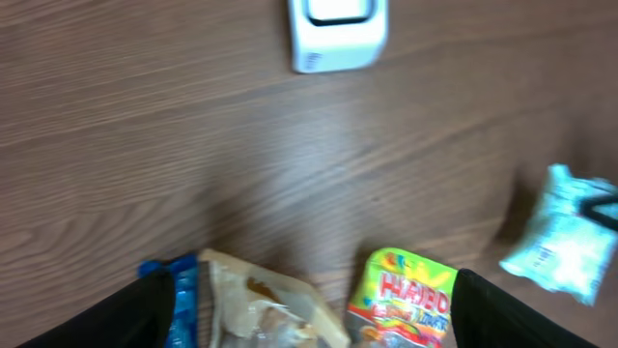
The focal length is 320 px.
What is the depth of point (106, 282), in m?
0.324
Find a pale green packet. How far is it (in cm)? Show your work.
Pixel: (561, 256)
Edge pixels: (545, 288), (587, 180)
Apparent size = √((587 − 545)² + (288 − 180)²) = 116 px
True size ≈ 11.9 cm
Distance = focal length × true size / apparent size = 320 × 11.9 / 116 = 32.8 cm
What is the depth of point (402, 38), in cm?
37.2
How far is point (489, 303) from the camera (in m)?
0.076
